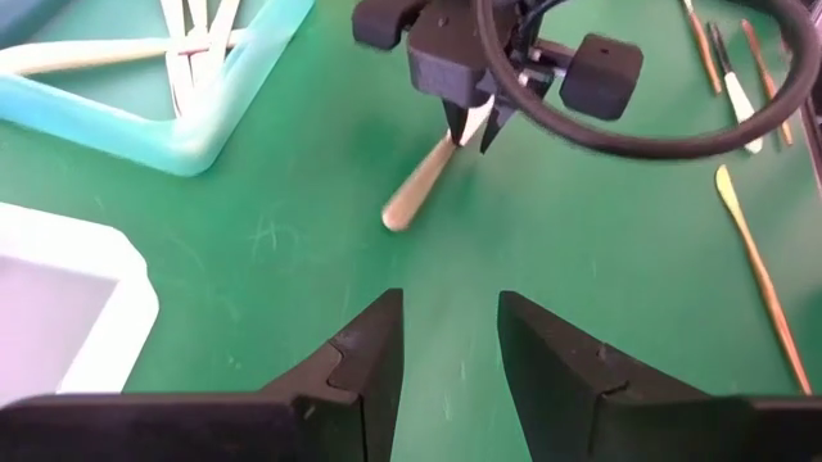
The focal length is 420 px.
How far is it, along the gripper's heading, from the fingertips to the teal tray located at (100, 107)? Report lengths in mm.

142 millimeters

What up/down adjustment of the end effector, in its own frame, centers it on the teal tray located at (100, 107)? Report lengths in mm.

44 millimeters up

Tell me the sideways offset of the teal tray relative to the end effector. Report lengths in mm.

185 millimeters left

